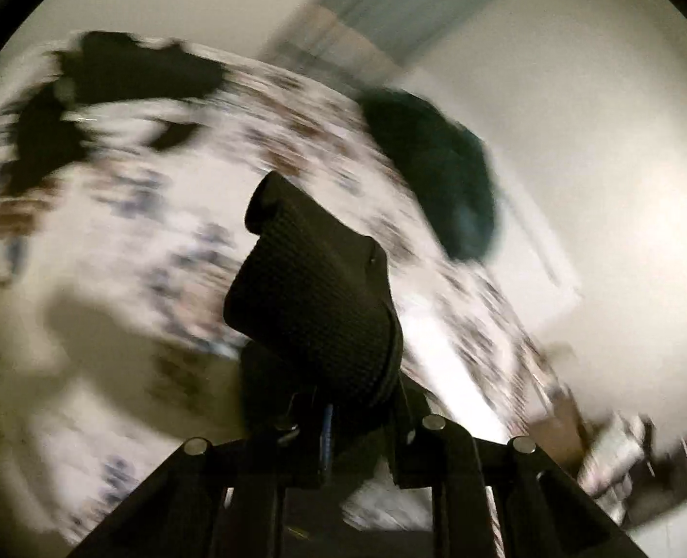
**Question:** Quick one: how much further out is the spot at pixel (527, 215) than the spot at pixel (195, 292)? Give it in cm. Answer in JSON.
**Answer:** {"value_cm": 114.7}

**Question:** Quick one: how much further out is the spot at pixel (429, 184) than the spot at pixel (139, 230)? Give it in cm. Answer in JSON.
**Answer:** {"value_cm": 79.5}

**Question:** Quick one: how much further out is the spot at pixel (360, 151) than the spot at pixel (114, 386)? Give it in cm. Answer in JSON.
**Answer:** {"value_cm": 78.2}

